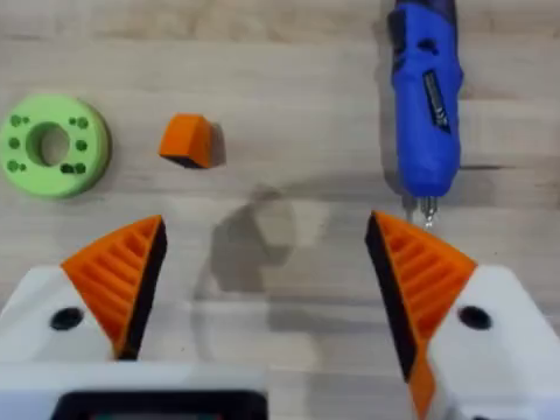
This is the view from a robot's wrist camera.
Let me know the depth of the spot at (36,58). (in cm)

36.6cm

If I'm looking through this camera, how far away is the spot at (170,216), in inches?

14.4in

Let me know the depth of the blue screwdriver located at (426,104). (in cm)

32.5cm

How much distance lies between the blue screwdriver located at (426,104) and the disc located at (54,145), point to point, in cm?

31.0cm

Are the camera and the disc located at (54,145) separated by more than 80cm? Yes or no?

No

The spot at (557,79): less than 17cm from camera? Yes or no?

No

